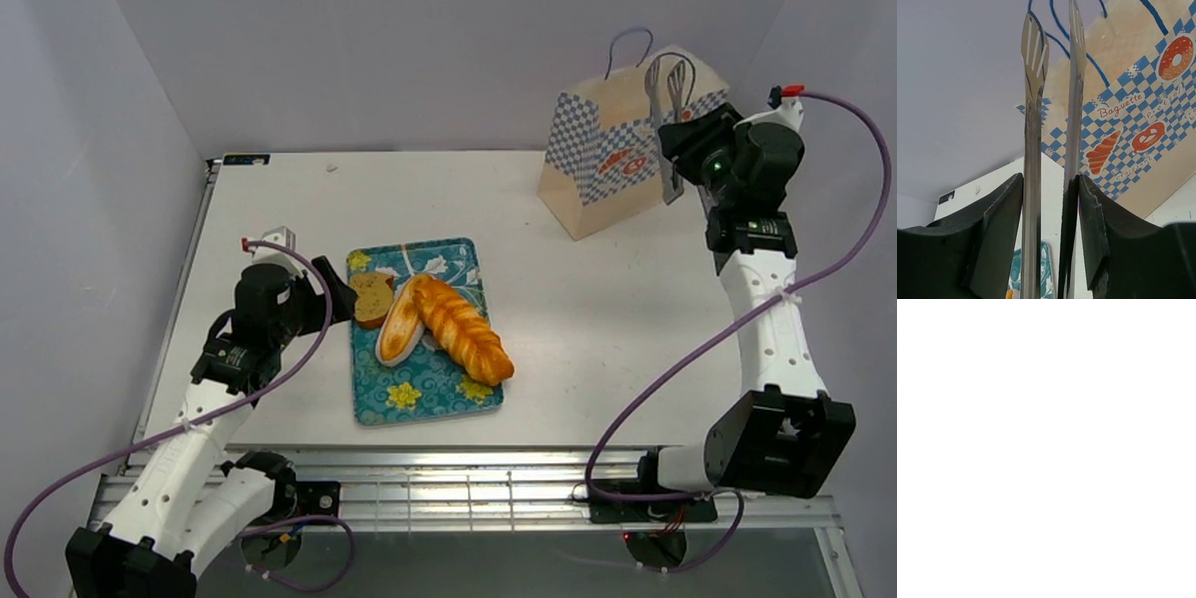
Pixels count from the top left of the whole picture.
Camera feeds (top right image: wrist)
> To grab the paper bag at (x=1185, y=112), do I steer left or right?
right
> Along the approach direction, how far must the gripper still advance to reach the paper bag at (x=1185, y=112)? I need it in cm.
16.7 cm
